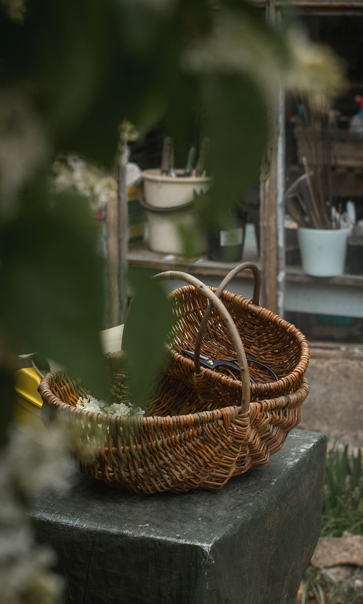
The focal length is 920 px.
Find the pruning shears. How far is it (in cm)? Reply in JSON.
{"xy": [228, 364], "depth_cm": 171.5}
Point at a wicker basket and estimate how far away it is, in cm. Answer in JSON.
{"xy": [174, 430], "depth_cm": 143.6}
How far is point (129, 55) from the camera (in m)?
0.653
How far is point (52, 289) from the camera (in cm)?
65.1
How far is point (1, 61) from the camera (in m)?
0.649
